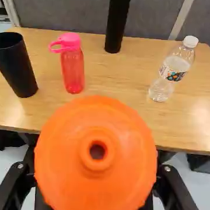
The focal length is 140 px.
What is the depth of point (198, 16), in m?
0.644
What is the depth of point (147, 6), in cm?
64.6
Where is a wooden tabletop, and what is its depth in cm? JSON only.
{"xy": [121, 83], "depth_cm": 48.9}
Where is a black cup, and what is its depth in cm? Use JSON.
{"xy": [12, 66], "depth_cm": 34.1}
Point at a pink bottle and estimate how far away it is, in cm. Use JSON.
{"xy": [72, 69], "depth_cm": 38.3}
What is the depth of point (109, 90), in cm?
46.5
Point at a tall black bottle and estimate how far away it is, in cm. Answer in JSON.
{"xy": [118, 16], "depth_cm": 51.0}
